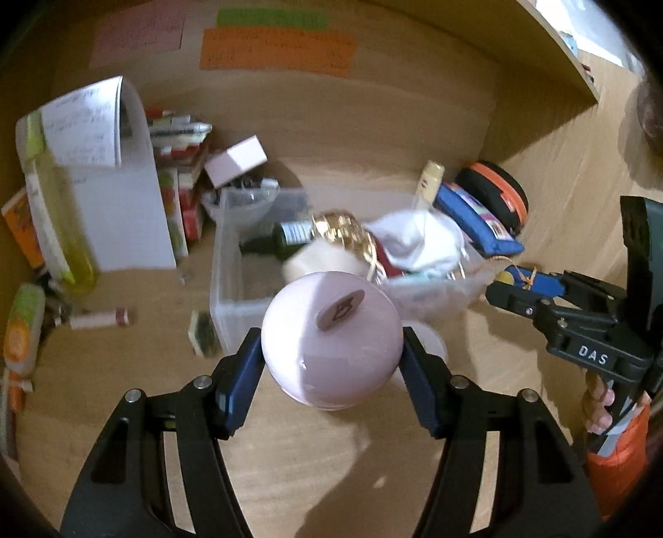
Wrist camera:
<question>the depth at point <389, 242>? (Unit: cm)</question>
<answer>22.3 cm</answer>
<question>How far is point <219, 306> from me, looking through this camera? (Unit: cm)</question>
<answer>13.9 cm</answer>
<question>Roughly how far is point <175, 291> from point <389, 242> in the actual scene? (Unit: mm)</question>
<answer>221 mm</answer>
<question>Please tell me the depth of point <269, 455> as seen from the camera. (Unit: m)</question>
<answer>0.140 m</answer>
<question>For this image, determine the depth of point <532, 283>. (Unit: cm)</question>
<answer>16.6 cm</answer>
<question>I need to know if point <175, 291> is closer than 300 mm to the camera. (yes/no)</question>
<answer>Yes</answer>
